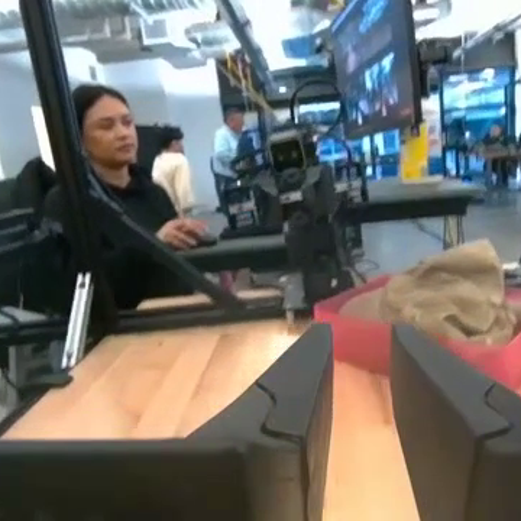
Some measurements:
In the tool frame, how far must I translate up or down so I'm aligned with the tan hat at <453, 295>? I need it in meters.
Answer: It's 0.166 meters down in the gripper's frame.
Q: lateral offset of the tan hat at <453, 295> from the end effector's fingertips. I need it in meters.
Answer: 0.138 meters right or so.
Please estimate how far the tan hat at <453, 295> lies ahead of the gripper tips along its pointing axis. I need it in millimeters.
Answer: About 390 millimeters.
